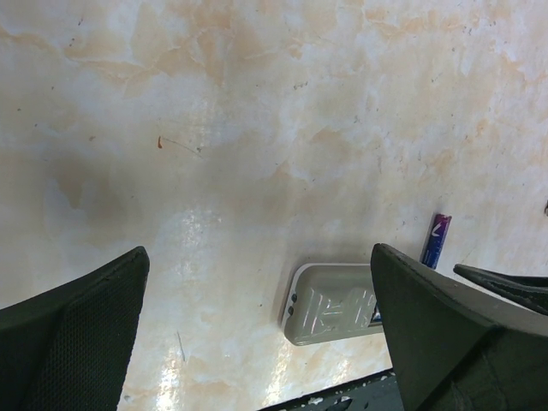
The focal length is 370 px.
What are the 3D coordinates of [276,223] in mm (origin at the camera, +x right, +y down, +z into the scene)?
(1, 10, 203)

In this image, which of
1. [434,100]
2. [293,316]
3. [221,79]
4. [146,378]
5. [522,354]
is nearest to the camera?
[522,354]

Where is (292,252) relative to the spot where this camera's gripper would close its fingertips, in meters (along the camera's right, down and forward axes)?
(0.015, 0.008, 0.066)

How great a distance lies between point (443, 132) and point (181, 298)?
208 millimetres

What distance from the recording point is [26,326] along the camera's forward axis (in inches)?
2.71

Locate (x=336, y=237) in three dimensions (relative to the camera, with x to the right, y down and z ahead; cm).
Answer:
(3.8, 2.0, 23.2)

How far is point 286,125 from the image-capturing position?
7.42 inches

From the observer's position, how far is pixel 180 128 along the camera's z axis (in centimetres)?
15.9

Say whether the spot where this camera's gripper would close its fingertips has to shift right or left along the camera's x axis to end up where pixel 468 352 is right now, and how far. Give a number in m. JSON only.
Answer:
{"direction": "right", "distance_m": 0.048}

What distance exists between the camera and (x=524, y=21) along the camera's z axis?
27.9cm

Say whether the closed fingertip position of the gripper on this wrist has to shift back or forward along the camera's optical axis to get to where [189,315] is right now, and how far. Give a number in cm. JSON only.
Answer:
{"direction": "forward", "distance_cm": 3.9}

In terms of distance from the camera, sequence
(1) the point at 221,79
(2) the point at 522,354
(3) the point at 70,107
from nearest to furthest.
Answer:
(2) the point at 522,354 → (3) the point at 70,107 → (1) the point at 221,79

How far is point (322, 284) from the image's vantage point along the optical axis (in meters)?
0.21

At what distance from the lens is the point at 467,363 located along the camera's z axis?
8.4 centimetres

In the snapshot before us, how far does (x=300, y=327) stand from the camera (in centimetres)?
20.9

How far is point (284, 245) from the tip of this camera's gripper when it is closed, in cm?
6.2

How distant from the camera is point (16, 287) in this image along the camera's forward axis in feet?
0.46

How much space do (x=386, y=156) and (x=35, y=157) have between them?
190 millimetres

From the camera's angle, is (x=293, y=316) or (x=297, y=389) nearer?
(x=293, y=316)

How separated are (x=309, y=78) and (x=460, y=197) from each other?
180mm

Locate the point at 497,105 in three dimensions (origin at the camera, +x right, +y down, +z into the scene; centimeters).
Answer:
(17.4, -7.8, 29.1)

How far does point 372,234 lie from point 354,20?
0.13m

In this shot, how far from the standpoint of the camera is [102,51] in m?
0.14

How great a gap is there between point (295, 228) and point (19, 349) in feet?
0.52

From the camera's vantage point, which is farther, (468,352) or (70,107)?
(70,107)

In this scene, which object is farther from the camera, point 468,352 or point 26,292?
point 26,292

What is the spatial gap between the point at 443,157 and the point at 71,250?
0.803 ft
